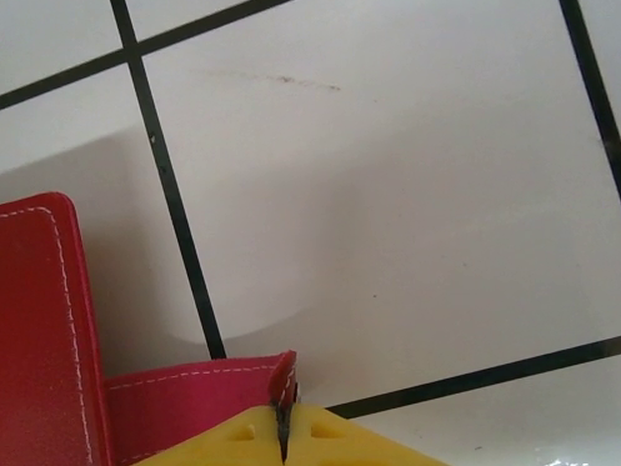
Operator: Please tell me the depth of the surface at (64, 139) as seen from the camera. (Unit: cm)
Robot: ~12.4 cm.
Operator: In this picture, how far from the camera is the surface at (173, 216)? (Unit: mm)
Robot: ~122 mm.
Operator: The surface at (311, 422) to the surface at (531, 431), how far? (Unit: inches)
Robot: ~2.4 in.
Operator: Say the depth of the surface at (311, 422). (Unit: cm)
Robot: ~8.1 cm.
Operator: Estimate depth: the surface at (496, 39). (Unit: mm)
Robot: ~116 mm.
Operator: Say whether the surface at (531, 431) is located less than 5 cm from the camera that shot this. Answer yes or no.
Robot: No.
